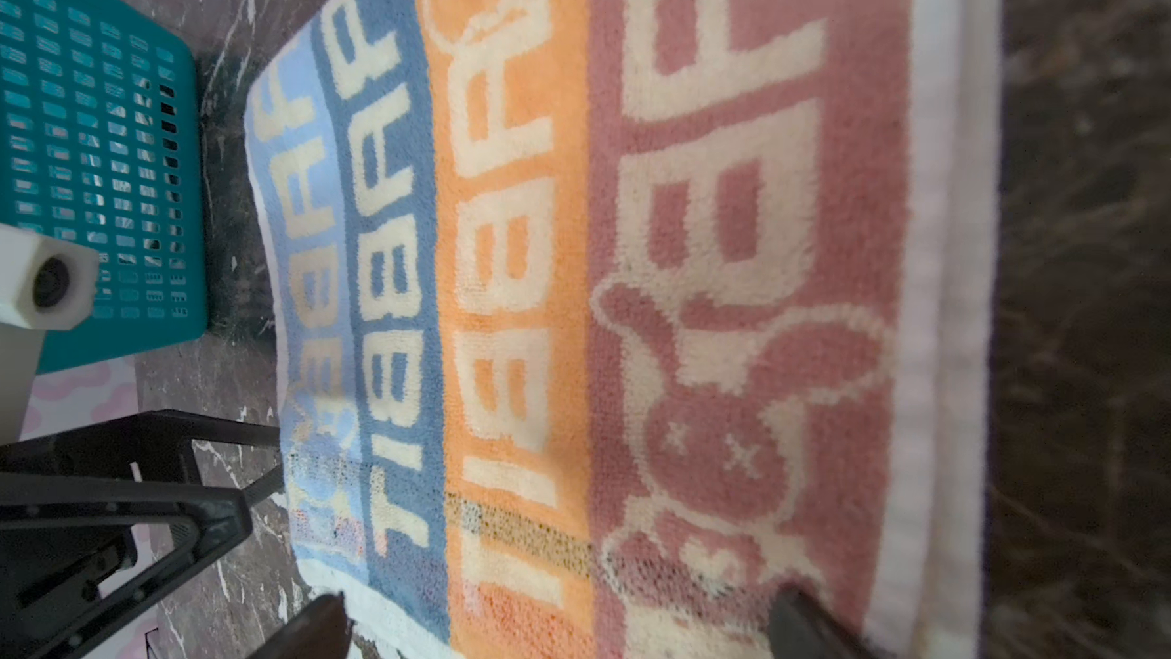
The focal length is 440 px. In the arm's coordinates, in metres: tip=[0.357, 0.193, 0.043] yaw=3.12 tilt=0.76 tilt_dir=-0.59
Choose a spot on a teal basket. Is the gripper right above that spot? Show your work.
Teal basket: at (81, 163)
Going straight down, the gripper lands at: (616, 567)
Error right in the image ≈ -0.331 m
Error up in the image ≈ 0.148 m
Image right, in the arm's axes = (cos(yaw), sin(yaw)) = (cos(3.12), sin(3.12)) = (-1.000, 0.022)
Image up, in the arm's axes = (-sin(yaw), cos(yaw)) = (-0.022, -1.000)
Move = error right × image right + error up × image up = -0.331 × (-1.000, 0.022) + 0.148 × (-0.022, -1.000) = (0.328, -0.155) m
Goal = tip + move = (0.357, 0.193) + (0.328, -0.155) = (0.685, 0.038) m
Distance to move = √(0.328² + (-0.155)²) = 0.363 m
Lined up (within 0.02 m)? 0.363 ≥ 0.02, so no
